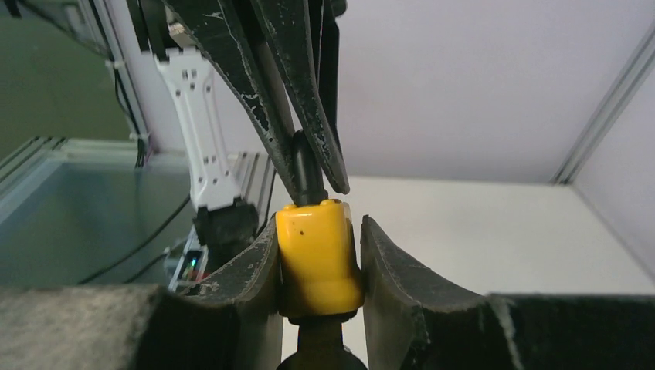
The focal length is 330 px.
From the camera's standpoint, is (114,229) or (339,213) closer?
(339,213)

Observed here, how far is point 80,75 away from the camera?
112.1cm

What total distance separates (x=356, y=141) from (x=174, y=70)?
47.3 cm

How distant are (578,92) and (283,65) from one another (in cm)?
82.6

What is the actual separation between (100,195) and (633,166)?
1071 mm

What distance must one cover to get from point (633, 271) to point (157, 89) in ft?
3.218

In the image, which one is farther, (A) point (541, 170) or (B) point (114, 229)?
(A) point (541, 170)

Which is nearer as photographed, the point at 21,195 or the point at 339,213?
the point at 339,213

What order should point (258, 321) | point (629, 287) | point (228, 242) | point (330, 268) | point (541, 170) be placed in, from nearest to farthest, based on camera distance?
point (258, 321) → point (330, 268) → point (228, 242) → point (629, 287) → point (541, 170)

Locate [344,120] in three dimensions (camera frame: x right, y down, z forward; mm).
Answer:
(32, -144, 744)

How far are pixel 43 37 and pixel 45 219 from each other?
817 millimetres

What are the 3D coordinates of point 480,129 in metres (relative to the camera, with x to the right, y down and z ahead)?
(0.341, -0.128, 0.757)

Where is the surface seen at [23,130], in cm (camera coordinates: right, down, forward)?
(-117.9, -21.0, 126.7)

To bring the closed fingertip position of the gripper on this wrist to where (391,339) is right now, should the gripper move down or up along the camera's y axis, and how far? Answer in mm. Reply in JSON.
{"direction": "down", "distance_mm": 20}

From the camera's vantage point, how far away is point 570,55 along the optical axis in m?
0.649

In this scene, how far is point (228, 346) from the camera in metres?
0.055

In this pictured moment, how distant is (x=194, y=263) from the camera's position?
0.549m

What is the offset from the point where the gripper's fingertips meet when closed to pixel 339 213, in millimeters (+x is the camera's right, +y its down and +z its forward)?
(5, -8, -42)

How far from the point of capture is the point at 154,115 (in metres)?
0.711

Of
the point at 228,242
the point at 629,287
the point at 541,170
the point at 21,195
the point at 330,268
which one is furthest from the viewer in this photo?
the point at 541,170

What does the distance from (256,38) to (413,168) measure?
76.8 cm

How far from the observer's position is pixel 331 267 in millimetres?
104

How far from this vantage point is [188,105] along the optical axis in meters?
0.390

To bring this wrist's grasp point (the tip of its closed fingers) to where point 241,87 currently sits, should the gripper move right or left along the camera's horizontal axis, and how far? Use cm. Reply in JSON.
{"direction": "left", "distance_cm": 2.4}

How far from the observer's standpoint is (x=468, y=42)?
636mm

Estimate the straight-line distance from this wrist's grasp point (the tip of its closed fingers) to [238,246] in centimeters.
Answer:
38.0

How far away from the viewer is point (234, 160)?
0.773 metres
